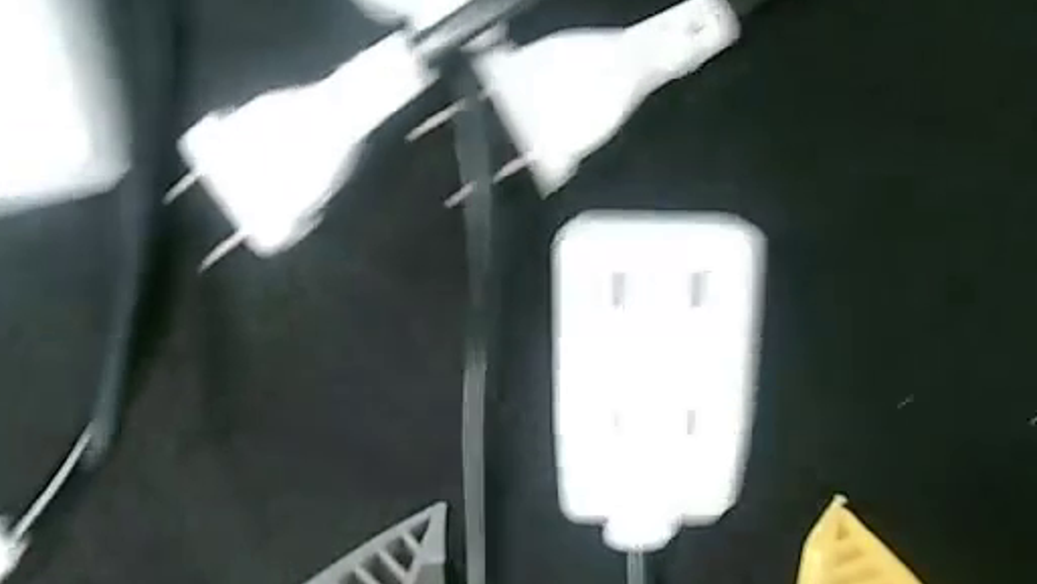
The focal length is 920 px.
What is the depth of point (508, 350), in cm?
16.5
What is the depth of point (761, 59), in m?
0.15
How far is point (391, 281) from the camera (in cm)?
16.4
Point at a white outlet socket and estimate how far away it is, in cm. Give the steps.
Position in the image: (657, 372)
Edges: (658, 213), (658, 548)
Size in pixels = 548 - 213 = 335 px
Real size: about 6.0 cm
Depth = focal length * real size / size in pixels = 920 * 6.0 / 335 = 16.5 cm
